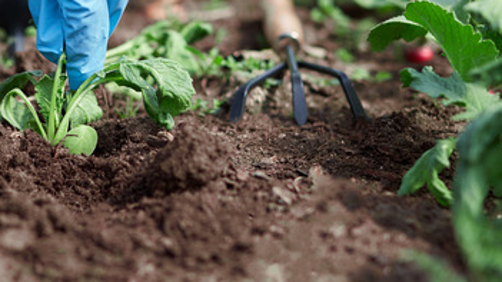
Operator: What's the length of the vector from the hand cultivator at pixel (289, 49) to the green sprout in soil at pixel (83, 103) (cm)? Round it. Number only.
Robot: 16
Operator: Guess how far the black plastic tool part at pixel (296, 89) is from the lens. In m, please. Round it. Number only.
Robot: 0.71
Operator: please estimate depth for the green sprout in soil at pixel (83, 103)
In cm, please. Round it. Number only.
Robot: 66
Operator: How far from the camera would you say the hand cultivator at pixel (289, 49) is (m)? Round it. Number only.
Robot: 0.75
